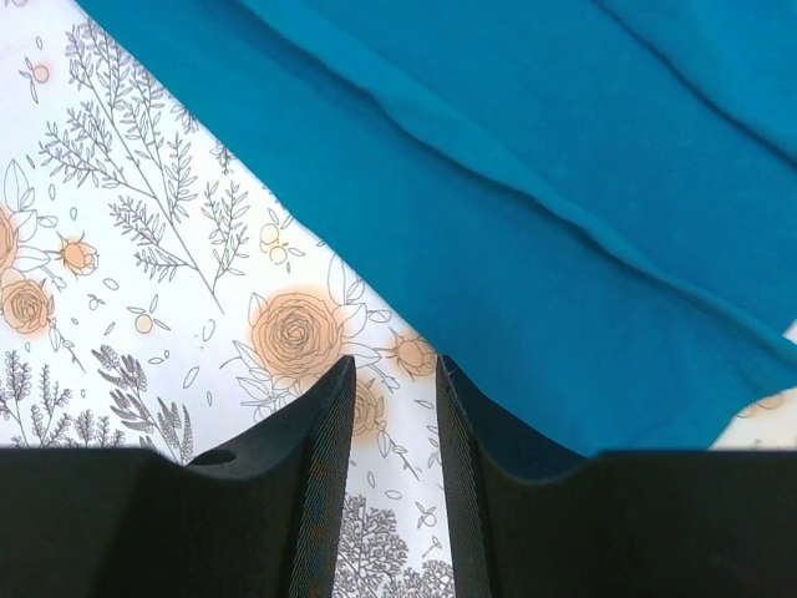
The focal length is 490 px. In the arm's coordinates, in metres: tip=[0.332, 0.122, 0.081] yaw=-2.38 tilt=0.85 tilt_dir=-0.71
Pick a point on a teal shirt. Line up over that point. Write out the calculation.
Teal shirt: pixel (546, 177)
Where the gripper would land: (414, 343)
Error right in the image ≈ 0.056 m
Error up in the image ≈ 0.071 m
Image right, in the arm's axes = (cos(yaw), sin(yaw)) = (cos(-2.38), sin(-2.38)) = (-0.724, -0.690)
Image up, in the arm's axes = (-sin(yaw), cos(yaw)) = (0.690, -0.724)
Move = error right · image right + error up · image up = 0.056 · (-0.724, -0.690) + 0.071 · (0.690, -0.724) = (0.008, -0.090) m
Goal = tip + move = (0.332, 0.122) + (0.008, -0.090) = (0.340, 0.032) m
Length of the move = √(0.008² + (-0.090)²) = 0.090 m
Lined up before moving (within 0.02 m)? 0.090 ≥ 0.02, so no
